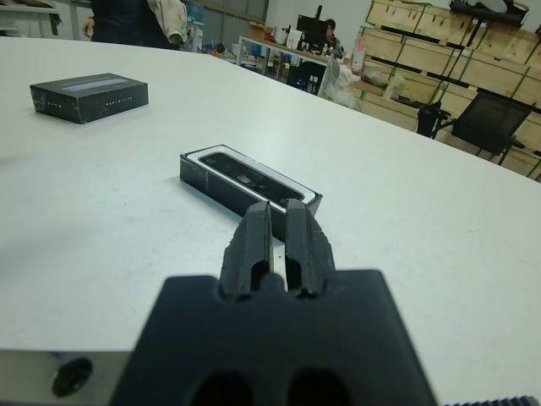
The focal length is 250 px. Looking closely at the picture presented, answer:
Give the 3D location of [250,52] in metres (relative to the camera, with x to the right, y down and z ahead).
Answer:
(-0.526, -2.980, 4.550)

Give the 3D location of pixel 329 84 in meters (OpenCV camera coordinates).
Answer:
(0.544, -1.454, 2.747)

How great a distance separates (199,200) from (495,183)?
0.494m

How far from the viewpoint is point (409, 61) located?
281.1 cm

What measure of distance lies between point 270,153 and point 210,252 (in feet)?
0.590

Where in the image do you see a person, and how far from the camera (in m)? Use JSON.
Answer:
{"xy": [136, 19], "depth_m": 1.691}

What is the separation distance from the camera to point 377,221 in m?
0.229

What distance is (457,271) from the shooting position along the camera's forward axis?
0.642ft

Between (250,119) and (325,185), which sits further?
(250,119)

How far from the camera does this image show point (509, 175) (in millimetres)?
499

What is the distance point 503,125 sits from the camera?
6.991ft

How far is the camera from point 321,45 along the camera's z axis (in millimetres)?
3513

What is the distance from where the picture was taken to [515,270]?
21.8 cm

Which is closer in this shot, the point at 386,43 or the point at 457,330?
the point at 457,330

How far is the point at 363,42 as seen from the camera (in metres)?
3.018

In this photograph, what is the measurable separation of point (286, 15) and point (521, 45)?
3409 mm

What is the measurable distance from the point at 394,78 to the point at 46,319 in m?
3.578

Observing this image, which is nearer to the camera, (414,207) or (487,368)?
(487,368)
